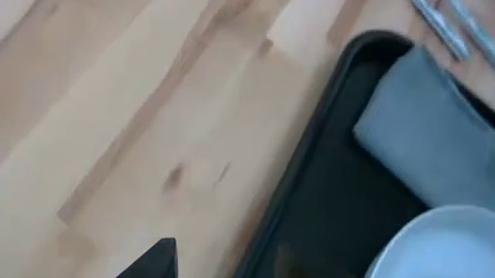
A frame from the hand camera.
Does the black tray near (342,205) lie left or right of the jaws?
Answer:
Right.
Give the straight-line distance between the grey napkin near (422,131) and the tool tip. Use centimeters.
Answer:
32.6 cm.
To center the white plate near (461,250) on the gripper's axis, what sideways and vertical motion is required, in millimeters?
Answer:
Right by 222 mm; down by 112 mm.
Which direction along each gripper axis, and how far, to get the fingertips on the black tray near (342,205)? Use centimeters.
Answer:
Right by 11.1 cm; down by 6.8 cm; forward by 20.0 cm.
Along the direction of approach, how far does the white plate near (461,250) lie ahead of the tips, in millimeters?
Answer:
206 mm.
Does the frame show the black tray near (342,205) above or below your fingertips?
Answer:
Above.
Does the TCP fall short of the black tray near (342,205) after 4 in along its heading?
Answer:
Yes.
